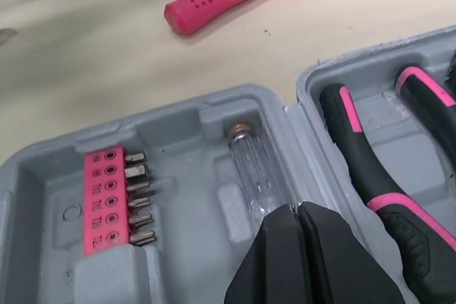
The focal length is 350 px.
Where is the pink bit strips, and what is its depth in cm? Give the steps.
Position in the image: (116, 194)
Edge pixels: (83, 201), (125, 199)
Size in the image = √((125 − 83)² + (201 − 199)²) = 42 px
Actual size ≈ 1.7 cm
Distance from the camera = focal length × actual size ÷ size in the image = 350 × 1.7 ÷ 42 = 14.2 cm
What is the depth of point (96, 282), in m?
0.12
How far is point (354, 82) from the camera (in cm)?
16.3
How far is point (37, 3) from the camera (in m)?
0.25
